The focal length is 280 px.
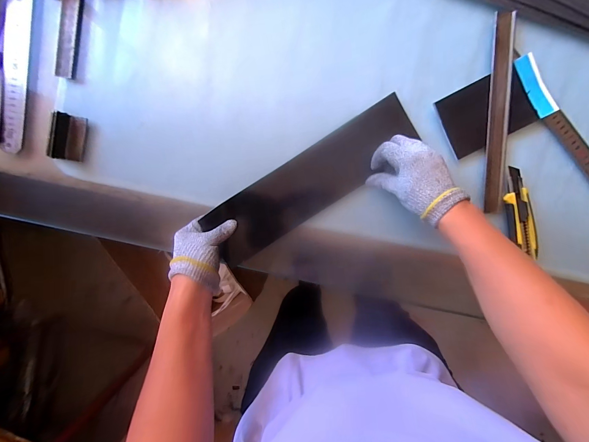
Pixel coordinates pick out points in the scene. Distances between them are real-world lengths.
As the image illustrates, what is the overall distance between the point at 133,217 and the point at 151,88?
10.60 inches

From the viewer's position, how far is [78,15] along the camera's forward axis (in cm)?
44.3

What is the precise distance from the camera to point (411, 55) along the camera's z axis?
434 millimetres

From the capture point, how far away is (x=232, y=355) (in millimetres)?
1343

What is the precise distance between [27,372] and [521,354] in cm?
194.3

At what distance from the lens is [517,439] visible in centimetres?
20.4

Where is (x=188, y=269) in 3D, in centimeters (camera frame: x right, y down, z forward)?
(-13.5, 6.1, 35.3)

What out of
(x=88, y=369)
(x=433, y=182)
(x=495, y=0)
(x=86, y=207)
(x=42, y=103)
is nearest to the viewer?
(x=433, y=182)

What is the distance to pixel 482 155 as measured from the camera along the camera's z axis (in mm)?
435

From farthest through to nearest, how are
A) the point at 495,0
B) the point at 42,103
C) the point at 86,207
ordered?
the point at 86,207 > the point at 42,103 > the point at 495,0

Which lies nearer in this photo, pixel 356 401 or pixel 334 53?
pixel 356 401

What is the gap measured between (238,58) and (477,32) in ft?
1.211

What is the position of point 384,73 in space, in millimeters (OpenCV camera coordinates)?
(140, -230, 434)

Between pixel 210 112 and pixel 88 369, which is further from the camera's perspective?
pixel 88 369

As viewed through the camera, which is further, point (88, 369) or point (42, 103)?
point (88, 369)

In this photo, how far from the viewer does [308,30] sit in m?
0.439

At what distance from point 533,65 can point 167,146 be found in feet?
1.885

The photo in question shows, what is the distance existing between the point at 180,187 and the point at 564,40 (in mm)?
626

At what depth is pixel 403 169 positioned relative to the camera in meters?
0.369

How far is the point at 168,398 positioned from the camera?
0.311 metres

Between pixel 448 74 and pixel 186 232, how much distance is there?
463 millimetres

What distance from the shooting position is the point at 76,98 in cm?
45.7

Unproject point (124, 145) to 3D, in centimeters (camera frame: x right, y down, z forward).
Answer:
(-27.6, -12.3, 45.2)
